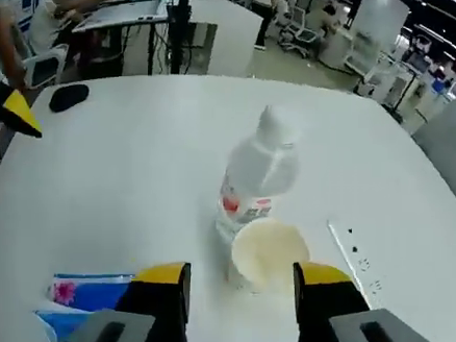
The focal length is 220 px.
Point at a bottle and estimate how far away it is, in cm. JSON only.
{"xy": [263, 166], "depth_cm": 18.3}
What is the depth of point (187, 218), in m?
0.284
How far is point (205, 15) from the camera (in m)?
1.691
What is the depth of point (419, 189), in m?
0.460
